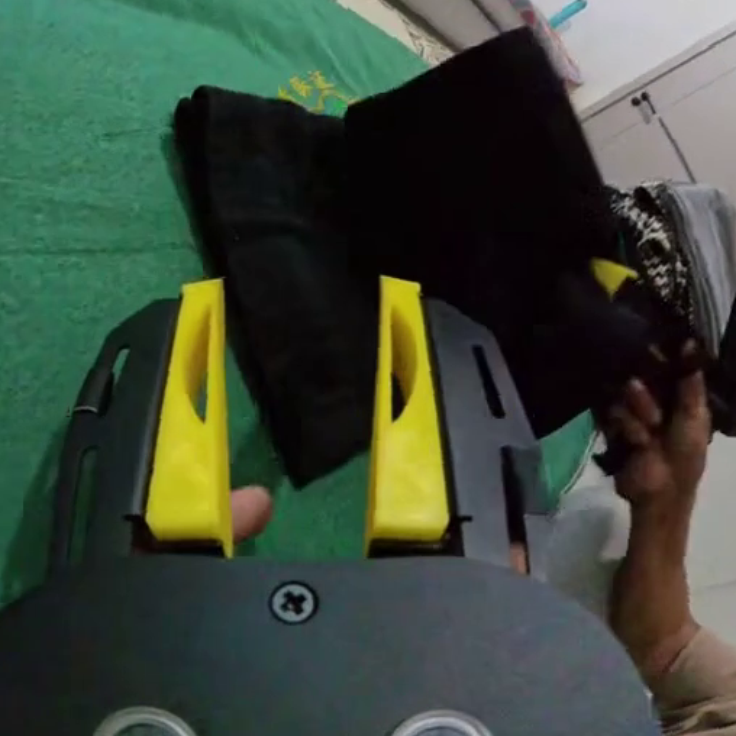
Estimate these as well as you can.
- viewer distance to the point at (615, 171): 210.0 cm
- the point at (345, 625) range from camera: 5.1 cm
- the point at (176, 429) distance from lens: 7.6 cm
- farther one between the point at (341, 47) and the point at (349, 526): the point at (341, 47)
